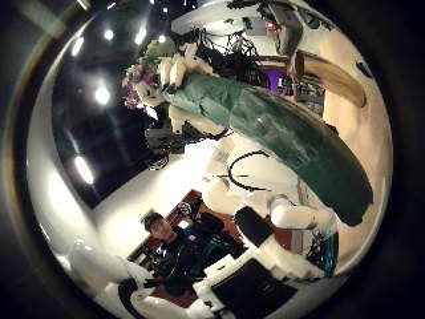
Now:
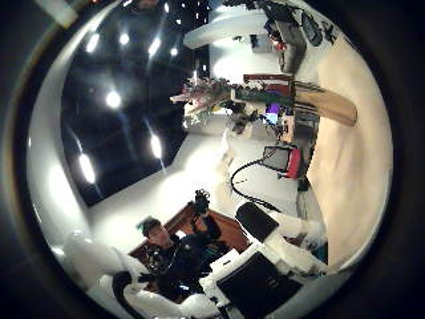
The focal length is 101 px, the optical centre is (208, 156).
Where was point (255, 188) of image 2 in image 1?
[256, 174]
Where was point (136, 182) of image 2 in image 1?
[135, 176]
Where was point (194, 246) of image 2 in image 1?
[198, 236]
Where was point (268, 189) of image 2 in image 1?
[270, 174]
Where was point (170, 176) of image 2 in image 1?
[169, 165]
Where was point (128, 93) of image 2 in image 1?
[116, 89]
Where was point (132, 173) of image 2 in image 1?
[130, 168]
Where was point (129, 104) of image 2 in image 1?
[119, 99]
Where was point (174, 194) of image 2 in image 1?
[175, 184]
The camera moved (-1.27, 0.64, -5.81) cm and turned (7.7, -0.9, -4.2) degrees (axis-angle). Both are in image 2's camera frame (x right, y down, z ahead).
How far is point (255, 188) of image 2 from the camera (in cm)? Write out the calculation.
In image 1: (256, 174)
Lens distortion: small
Without the rotation = (256, 174) rotated by (-7.7, 0.9, 4.2) degrees = (258, 192)
Shift in y = 192 - 188 = 4 px, too small to triangulate
Estimated depth ≈ 211.9 cm
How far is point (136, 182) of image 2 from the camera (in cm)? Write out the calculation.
In image 1: (135, 176)
Lens distortion: too large to triangulate
Estimated depth ≈ 268.0 cm
